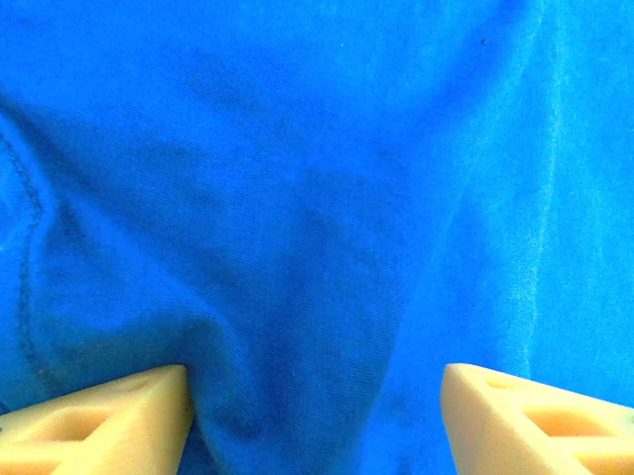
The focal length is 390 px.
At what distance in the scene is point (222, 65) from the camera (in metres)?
0.099

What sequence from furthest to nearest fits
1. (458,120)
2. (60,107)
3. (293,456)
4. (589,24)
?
(589,24)
(458,120)
(293,456)
(60,107)

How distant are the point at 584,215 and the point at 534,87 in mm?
55

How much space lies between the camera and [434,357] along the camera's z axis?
11.7 cm

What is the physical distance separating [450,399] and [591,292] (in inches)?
4.07

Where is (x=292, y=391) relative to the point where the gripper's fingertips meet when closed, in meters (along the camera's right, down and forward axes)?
(-0.006, 0.004, 0.008)

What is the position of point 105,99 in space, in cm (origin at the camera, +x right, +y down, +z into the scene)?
(-4.3, -2.9, 8.1)

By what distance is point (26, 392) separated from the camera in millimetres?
76

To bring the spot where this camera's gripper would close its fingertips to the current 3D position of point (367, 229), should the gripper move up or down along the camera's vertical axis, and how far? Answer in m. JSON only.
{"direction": "up", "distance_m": 0.038}

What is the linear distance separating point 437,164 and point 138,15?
8.7cm

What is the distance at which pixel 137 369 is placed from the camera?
0.285 ft

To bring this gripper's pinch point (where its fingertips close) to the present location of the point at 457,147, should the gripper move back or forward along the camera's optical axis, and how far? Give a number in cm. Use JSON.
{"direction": "forward", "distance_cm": 2.6}

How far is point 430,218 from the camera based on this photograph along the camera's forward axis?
0.115 meters

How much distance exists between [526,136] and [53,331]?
0.151m

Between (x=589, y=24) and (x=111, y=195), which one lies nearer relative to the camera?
(x=111, y=195)

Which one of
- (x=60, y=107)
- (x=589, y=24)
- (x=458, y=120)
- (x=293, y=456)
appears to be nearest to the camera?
(x=60, y=107)

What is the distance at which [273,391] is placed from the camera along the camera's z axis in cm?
10.0

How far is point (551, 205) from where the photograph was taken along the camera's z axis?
14.3cm

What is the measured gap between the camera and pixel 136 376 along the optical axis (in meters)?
0.082

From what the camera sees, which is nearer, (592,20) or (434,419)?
(434,419)

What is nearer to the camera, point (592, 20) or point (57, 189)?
point (57, 189)

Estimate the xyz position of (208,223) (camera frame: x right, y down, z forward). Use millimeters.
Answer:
(-25, -4, 95)

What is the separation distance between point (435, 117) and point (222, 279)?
0.258 feet

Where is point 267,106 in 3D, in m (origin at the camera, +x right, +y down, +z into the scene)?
(-0.012, -0.035, 0.103)

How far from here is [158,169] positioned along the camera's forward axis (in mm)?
90

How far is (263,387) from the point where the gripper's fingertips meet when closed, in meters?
0.015
